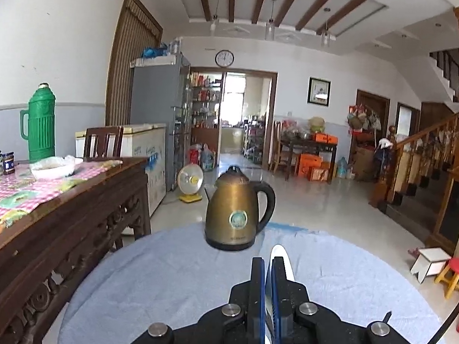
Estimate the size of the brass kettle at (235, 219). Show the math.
Actual size ≈ 20.8 cm
Endpoints: (224, 250), (250, 180)
Apparent size = √((250 - 224)² + (250 - 180)²) = 75 px
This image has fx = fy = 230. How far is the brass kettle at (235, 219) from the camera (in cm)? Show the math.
Depth = focal length · actual size / apparent size = 230 · 20.8 / 75 = 63.8 cm
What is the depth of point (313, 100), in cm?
427.1
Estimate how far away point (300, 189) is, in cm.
350.6
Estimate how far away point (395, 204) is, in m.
2.805
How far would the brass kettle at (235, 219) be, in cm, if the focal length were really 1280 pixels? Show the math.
Depth = focal length · actual size / apparent size = 1280 · 20.8 / 75 = 355.0 cm
